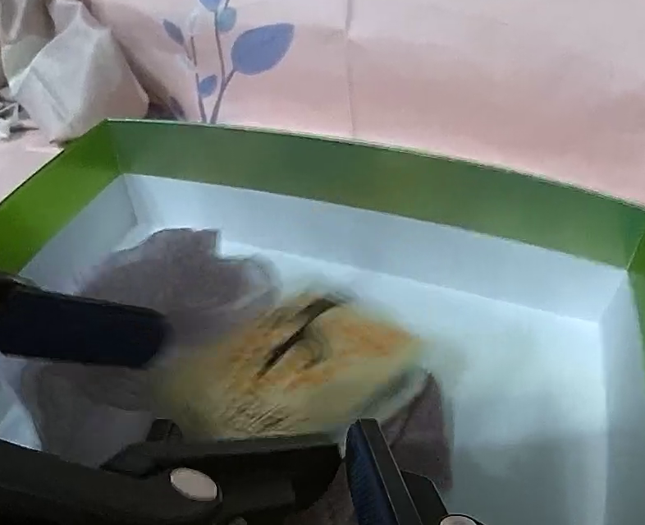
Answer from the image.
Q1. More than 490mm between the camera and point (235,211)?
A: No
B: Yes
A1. A: No

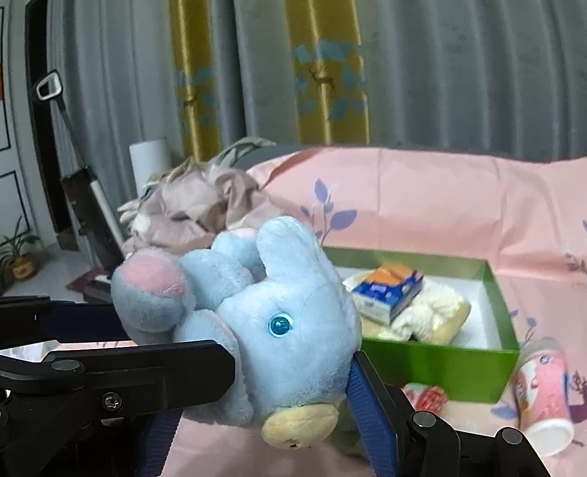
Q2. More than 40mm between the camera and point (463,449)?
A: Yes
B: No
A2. A: Yes

